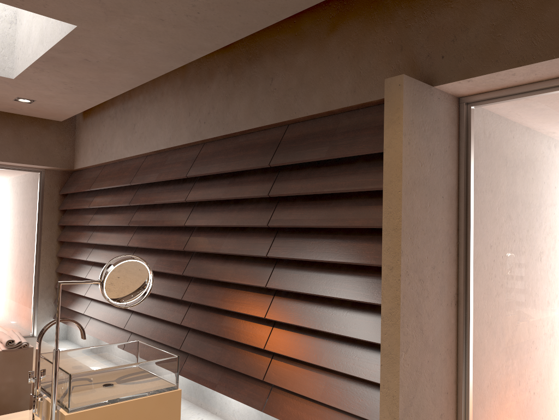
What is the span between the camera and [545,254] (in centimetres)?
215

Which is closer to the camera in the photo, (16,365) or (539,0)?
(539,0)

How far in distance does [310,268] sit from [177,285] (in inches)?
57.5

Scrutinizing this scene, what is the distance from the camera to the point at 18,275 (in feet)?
18.5

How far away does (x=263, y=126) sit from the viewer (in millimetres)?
3240

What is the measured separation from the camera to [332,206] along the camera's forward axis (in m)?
2.71

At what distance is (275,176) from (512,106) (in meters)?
1.41

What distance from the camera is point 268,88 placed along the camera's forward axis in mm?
3204

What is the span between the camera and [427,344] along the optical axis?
222 centimetres

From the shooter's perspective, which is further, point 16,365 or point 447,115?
point 16,365

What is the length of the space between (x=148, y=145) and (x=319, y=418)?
285cm

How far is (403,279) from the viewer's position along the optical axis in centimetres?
210

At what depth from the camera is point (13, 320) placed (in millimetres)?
5606

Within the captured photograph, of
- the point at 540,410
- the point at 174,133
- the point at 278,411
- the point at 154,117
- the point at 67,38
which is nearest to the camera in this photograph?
the point at 540,410

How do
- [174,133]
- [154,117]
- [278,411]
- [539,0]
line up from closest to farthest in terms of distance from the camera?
[539,0] < [278,411] < [174,133] < [154,117]

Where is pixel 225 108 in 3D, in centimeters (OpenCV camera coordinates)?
(-40, -75, 356)

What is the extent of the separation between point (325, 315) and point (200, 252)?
1395 mm

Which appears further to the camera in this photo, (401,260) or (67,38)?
(67,38)

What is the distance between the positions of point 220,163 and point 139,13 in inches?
45.1

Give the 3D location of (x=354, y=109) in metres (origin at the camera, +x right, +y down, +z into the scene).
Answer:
(0.43, -0.57, 2.75)

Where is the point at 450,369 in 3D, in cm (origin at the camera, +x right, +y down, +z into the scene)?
(83, 77, 235)

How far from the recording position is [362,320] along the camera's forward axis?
8.18ft

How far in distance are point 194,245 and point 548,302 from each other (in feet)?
7.80
